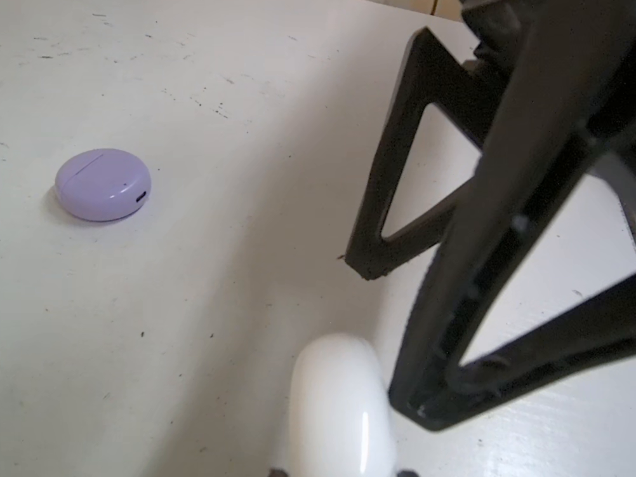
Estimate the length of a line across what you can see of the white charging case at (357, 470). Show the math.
True size: about 2.0 cm
Edges: (285, 470), (398, 470)
Size in the image = 398 - 285 = 113 px
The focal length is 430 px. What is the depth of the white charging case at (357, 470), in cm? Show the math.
Depth = focal length * true size / size in the image = 430 * 2.0 / 113 = 7.6 cm
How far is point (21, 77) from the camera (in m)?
0.339
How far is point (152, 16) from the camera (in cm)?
44.8
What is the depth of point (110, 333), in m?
0.201
